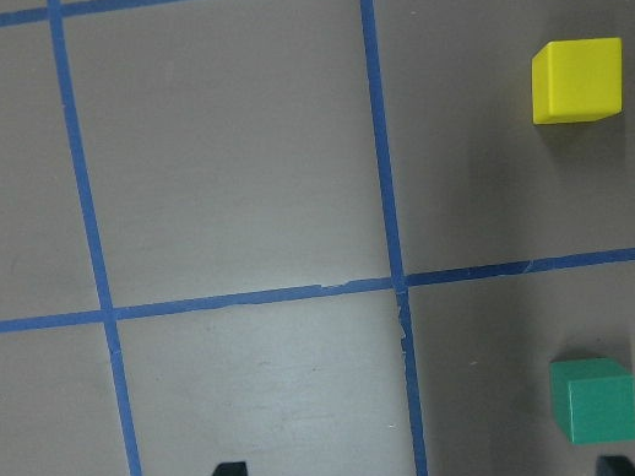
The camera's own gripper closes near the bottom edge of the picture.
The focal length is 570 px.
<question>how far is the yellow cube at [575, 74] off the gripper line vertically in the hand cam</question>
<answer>up by 16.1 cm</answer>
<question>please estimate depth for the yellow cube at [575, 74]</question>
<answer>38.4 cm</answer>
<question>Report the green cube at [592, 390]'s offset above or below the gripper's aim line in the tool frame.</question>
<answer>down by 6.1 cm</answer>
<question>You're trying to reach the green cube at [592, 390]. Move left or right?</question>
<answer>right</answer>
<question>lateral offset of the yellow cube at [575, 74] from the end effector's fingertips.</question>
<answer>right by 12.2 cm</answer>
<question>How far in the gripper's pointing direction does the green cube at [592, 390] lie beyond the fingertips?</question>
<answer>24.9 cm</answer>
